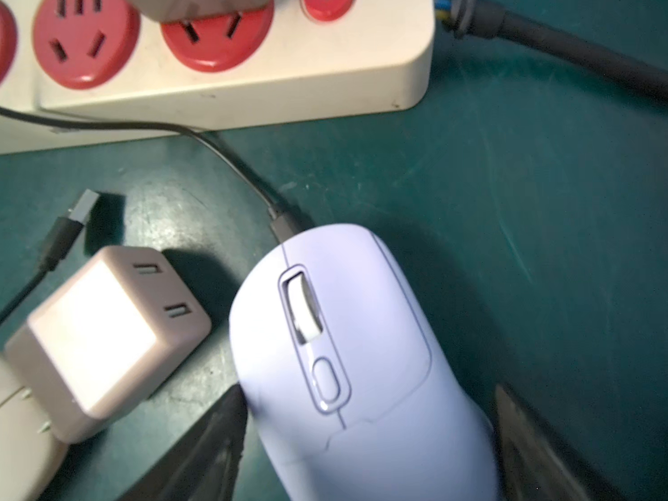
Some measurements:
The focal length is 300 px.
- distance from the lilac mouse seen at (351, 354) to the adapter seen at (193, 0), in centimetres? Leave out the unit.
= 10.4
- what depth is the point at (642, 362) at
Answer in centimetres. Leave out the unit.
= 9.6
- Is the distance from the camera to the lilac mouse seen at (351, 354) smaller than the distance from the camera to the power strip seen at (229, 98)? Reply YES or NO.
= YES
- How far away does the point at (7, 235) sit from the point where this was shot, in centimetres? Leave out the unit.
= 14.8
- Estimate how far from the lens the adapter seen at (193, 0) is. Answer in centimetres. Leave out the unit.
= 8.9
